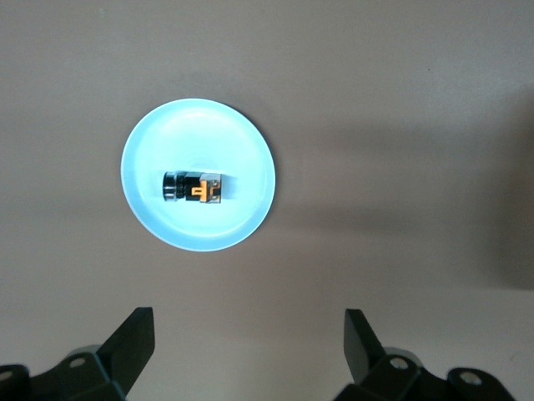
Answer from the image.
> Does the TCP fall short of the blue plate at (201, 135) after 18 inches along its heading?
no
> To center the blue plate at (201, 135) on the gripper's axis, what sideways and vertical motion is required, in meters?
left 0.071 meters, then up 0.123 meters
